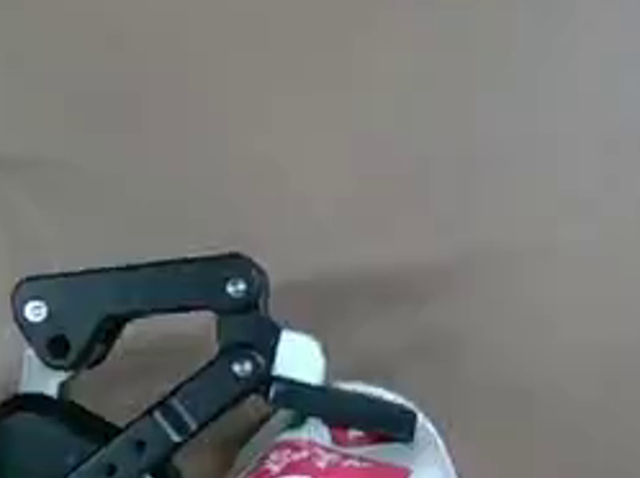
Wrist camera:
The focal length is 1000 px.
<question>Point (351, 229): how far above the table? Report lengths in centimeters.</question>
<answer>0.0 centimeters</answer>
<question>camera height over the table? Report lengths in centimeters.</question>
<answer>34.2 centimeters</answer>
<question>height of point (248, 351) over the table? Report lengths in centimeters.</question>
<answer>9.8 centimeters</answer>
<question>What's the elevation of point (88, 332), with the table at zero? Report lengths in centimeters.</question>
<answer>8.8 centimeters</answer>
